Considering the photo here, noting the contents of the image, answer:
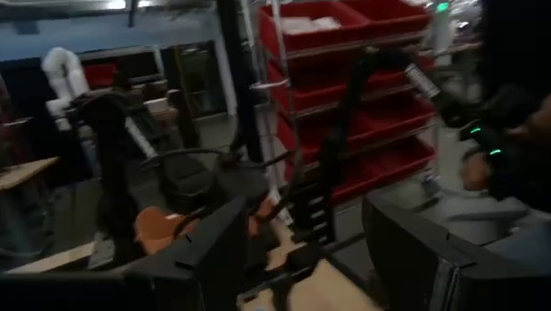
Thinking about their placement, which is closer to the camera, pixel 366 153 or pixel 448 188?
pixel 366 153

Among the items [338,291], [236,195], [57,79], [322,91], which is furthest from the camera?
[57,79]

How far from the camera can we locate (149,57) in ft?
11.848

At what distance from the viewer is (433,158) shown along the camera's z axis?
229.2cm

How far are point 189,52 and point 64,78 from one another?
8.898 ft

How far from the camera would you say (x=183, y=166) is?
43.6 cm

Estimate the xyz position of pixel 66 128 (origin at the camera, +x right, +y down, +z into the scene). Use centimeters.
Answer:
(-164.2, -21.5, 229.9)

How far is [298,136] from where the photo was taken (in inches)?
68.61

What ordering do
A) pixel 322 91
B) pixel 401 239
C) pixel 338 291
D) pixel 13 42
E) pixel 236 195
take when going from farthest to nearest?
pixel 13 42, pixel 322 91, pixel 338 291, pixel 236 195, pixel 401 239

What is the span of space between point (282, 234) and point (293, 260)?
33.4 centimetres

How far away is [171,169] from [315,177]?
0.564m

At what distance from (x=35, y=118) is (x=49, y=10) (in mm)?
1782

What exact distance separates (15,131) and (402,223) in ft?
12.290

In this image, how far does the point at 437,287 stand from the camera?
0.063 meters

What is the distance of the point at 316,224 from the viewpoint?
898mm

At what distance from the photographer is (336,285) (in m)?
0.514

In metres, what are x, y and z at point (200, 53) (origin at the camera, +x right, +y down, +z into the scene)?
(-1.194, -1.628, 4.713)

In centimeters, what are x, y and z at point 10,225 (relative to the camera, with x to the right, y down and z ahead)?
(-206.5, 54.7, 226.5)

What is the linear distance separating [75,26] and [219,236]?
5261 mm

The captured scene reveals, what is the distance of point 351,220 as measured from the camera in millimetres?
2188

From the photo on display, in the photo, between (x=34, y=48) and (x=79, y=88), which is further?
(x=34, y=48)

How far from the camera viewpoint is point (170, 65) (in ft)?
12.969

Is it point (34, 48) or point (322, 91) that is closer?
point (322, 91)
